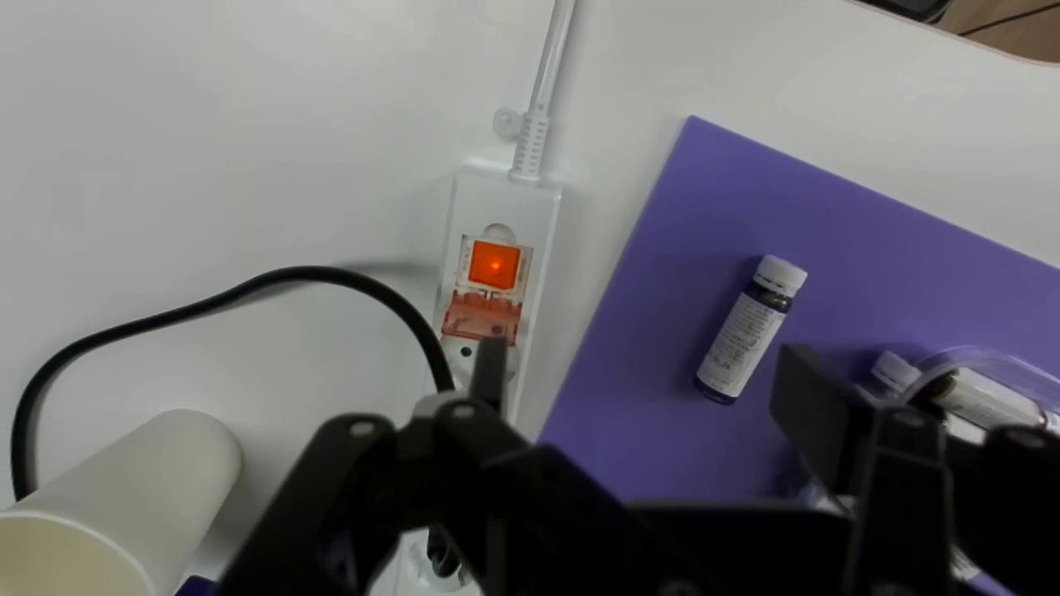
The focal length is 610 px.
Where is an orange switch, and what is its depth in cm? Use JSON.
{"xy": [494, 257], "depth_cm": 27.8}
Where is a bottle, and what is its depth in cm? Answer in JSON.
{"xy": [763, 303], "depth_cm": 29.8}
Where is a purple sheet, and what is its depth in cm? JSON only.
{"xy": [917, 286], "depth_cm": 31.5}
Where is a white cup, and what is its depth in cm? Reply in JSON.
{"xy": [101, 535], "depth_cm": 25.1}
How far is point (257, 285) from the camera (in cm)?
31.9
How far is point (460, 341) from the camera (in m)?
0.301
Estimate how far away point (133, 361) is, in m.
0.343
